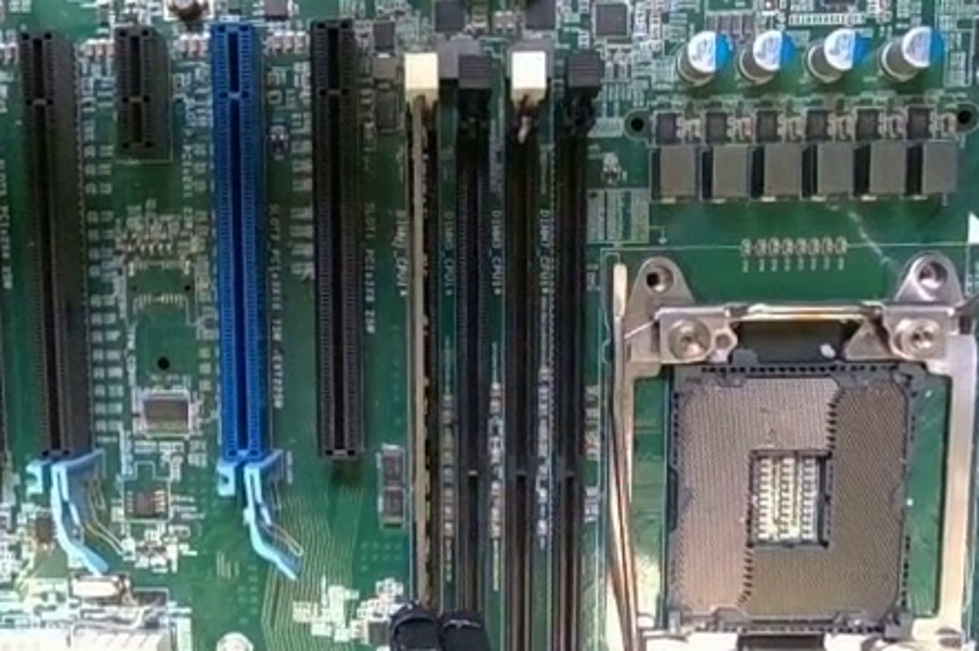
Question: How far is the empty processor socket @ column 789, row 497 from where the picture was taken?
Answer: 186 mm

Question: How much jaw opening does the empty processor socket @ column 789, row 497 require?
Answer: 48 mm

Question: Distance from the ram @ column 421, row 335 to the empty processor socket @ column 789, row 497?
Answer: 86 mm

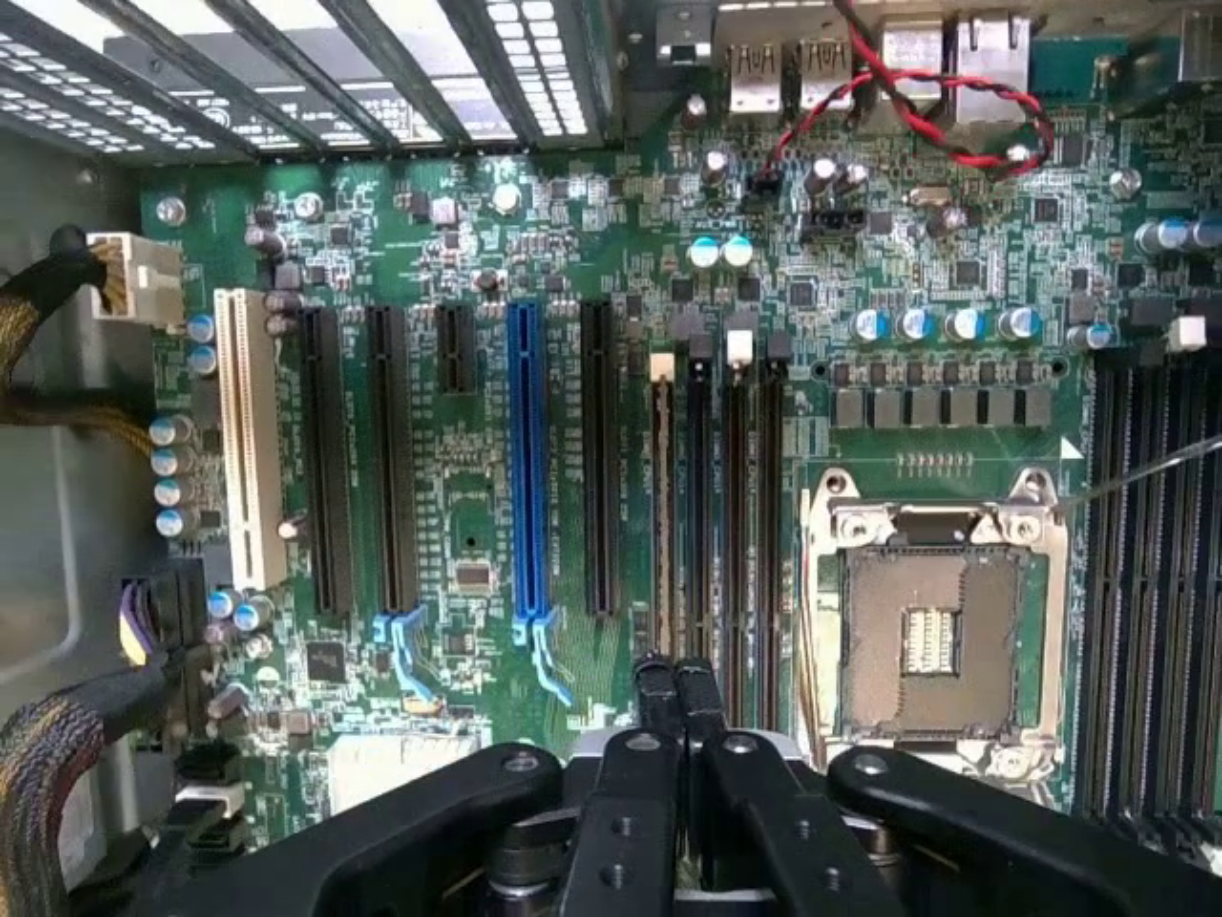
Question: How far is the empty processor socket @ column 930, row 619 from where the picture was taken?
Answer: 218 mm

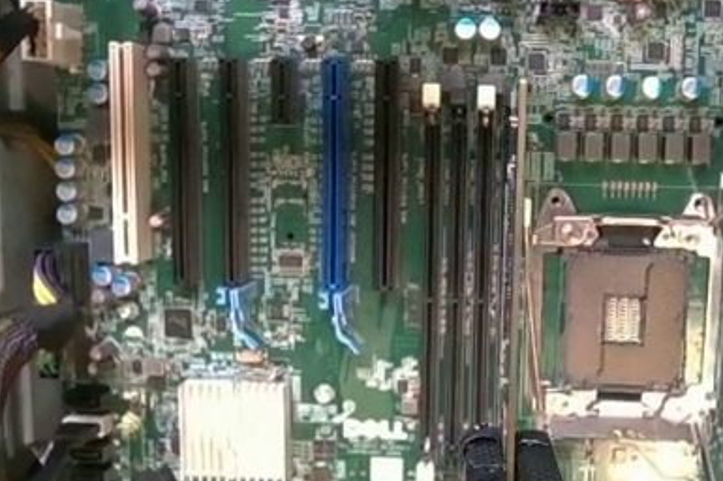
Question: How far is the empty processor socket @ column 618, row 322 from where the picture was taken?
Answer: 296 mm

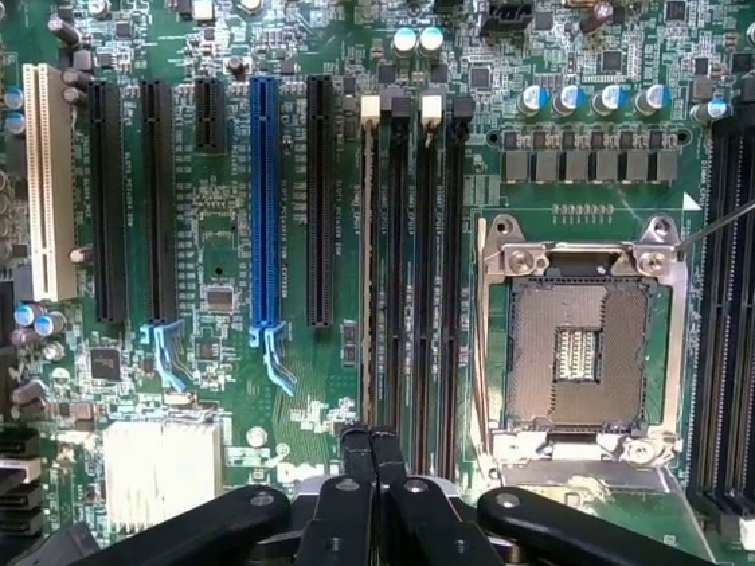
Question: How far is the ram @ column 368, row 257 from where the picture was taken?
Answer: 196 mm

